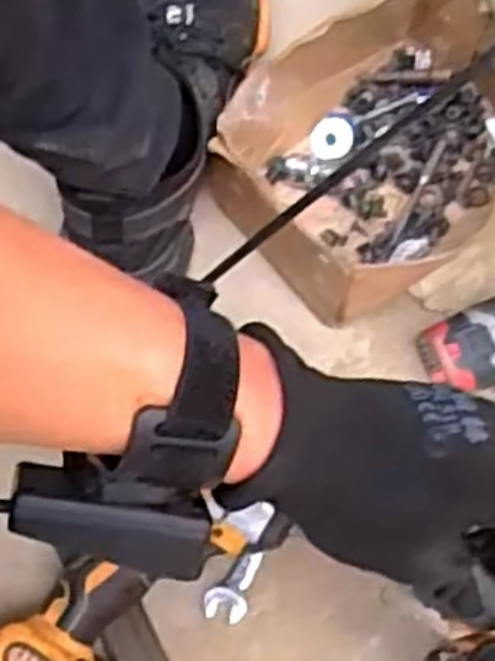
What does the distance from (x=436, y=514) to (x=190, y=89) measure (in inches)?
13.59

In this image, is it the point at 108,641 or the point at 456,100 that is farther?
the point at 456,100

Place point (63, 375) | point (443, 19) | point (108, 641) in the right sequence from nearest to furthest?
point (63, 375)
point (108, 641)
point (443, 19)

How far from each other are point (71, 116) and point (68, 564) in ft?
0.849

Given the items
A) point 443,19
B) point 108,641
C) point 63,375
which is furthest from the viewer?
point 443,19

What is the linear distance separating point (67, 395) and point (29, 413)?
12mm

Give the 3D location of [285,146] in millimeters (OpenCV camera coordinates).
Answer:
(27, -128, 699)

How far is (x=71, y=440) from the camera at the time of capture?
0.301 meters

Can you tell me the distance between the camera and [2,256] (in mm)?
275

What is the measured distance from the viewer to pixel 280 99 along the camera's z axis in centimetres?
68.4

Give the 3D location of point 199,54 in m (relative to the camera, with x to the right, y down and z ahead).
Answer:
(-0.029, -0.170, 0.626)

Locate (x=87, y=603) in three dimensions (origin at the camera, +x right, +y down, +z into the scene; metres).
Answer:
(-0.093, 0.160, 0.575)

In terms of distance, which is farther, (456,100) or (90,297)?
(456,100)

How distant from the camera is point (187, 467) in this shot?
31.0 cm

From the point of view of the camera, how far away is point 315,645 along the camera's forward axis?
61.0 centimetres

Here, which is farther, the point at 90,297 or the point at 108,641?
the point at 108,641

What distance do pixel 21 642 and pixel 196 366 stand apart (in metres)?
0.318

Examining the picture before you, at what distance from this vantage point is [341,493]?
1.122 ft

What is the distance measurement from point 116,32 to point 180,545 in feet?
0.887

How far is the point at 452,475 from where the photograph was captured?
347 mm

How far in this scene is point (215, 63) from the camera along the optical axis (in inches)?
25.02

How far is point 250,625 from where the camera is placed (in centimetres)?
61.5

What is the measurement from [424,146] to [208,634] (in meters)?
0.363
